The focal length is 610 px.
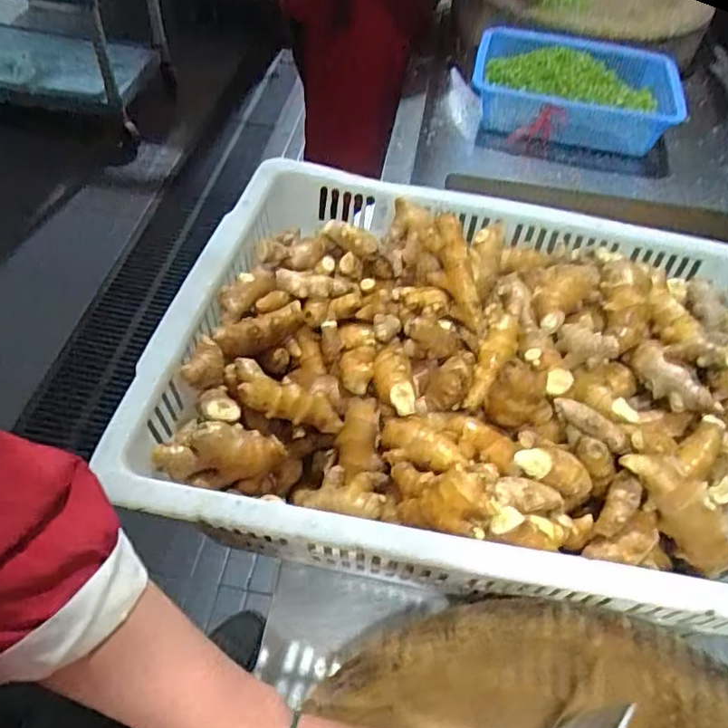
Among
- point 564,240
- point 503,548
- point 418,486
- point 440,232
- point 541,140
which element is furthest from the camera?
point 541,140

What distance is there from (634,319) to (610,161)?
1.624 feet

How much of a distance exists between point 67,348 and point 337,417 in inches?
43.46

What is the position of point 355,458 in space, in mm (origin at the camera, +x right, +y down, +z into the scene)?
(-6, 70, 450)

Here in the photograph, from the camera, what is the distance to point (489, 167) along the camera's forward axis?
2.847 feet

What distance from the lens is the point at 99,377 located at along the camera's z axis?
1182 millimetres

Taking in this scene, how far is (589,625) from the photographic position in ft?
1.365

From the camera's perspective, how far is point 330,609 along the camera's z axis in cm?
48.4

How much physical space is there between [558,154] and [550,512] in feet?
2.053

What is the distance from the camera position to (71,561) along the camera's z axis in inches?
11.42

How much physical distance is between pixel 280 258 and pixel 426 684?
1.133ft

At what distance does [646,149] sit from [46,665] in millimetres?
923

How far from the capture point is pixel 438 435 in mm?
441

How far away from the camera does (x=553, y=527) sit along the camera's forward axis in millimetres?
410

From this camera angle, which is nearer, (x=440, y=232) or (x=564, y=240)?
(x=440, y=232)

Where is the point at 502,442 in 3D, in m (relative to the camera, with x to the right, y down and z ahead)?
(0.105, 0.059, 0.460)

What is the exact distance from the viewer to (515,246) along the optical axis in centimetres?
55.3

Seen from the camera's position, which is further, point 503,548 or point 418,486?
point 418,486

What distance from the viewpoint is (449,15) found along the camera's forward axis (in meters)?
1.073

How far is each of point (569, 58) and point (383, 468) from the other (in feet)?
2.351

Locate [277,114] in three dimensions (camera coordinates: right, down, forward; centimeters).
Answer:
(-26.1, -75.2, 186.0)

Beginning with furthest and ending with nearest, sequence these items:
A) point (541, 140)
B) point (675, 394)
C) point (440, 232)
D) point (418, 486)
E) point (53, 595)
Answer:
point (541, 140)
point (440, 232)
point (675, 394)
point (418, 486)
point (53, 595)

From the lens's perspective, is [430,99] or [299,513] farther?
[430,99]
